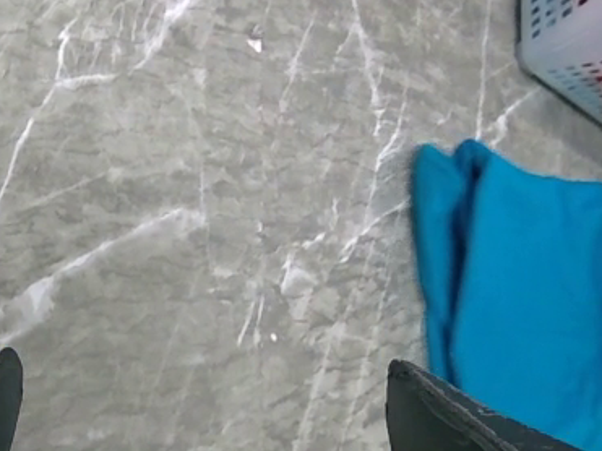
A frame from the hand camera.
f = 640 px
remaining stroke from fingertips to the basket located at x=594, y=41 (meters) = 0.343
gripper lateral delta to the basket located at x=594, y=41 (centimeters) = right by 26.1
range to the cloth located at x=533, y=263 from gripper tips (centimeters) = 33.5
